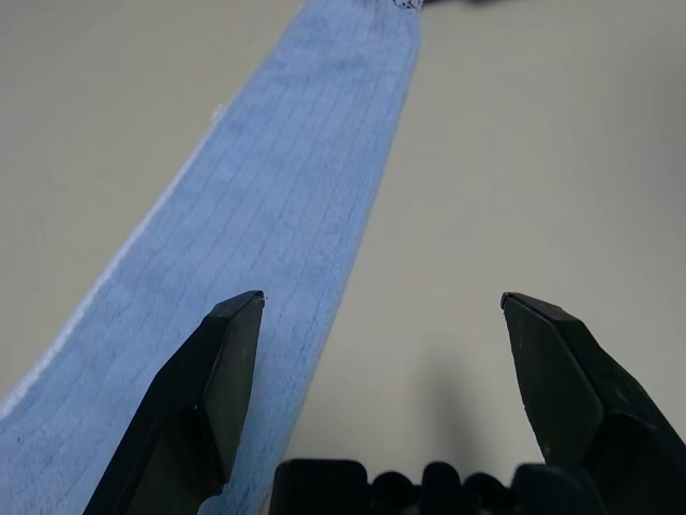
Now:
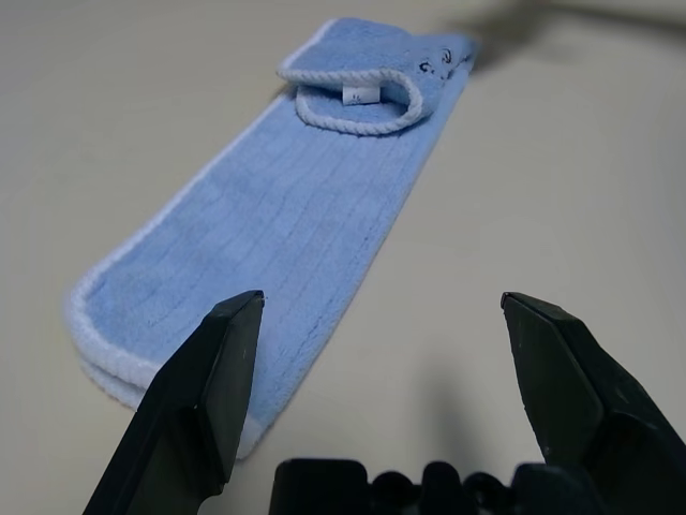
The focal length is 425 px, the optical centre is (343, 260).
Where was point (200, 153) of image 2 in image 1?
[167, 160]
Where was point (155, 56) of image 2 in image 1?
[106, 60]
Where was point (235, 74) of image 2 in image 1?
[192, 70]
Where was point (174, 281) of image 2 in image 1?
[156, 299]
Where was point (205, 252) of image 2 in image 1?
[184, 265]
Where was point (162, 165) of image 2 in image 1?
[128, 177]
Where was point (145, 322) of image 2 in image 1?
[132, 346]
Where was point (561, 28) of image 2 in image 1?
out of view
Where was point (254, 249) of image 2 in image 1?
[235, 255]
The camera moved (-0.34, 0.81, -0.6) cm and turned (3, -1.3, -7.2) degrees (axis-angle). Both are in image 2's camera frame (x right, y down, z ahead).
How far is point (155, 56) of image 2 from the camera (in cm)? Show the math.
In image 1: (106, 60)
Lens distortion: small
With the camera's turn undone = (106, 60) rotated by (-3, 1.3, 7.2) degrees = (148, 62)
Parallax in x = 148 - 155 = -7 px, too small to triangulate
Depth ≈ 38.1 cm
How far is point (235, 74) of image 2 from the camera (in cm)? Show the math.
In image 1: (192, 70)
Lens distortion: small
With the camera's turn undone = (192, 70) rotated by (-3, 1.3, 7.2) degrees = (229, 81)
Parallax in y = 81 - 74 = 7 px, too small to triangulate
Depth ≈ 35.2 cm
